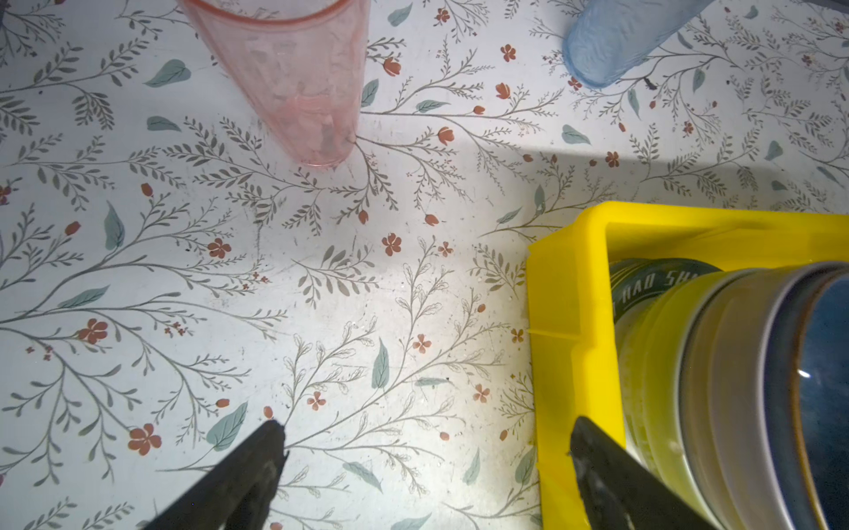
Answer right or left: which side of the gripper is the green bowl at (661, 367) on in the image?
right
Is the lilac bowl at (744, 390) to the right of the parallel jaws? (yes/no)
yes
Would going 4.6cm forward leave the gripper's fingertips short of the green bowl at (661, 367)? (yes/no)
yes
